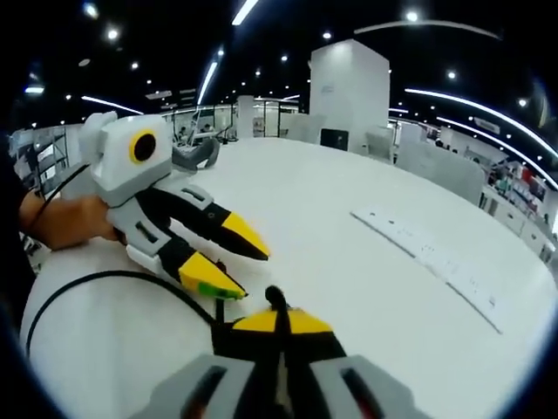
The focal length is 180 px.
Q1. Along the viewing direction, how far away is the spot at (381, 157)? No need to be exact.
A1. roughly 2000 mm

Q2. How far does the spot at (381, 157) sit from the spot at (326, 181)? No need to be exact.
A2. roughly 2096 mm

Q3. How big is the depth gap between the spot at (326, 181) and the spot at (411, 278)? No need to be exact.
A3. roughly 272 mm

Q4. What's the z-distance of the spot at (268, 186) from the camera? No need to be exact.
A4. roughly 372 mm

